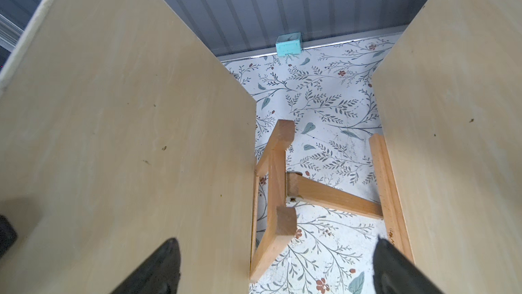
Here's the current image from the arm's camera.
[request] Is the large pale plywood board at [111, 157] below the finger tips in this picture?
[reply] no
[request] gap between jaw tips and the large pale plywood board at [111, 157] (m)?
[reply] 0.135
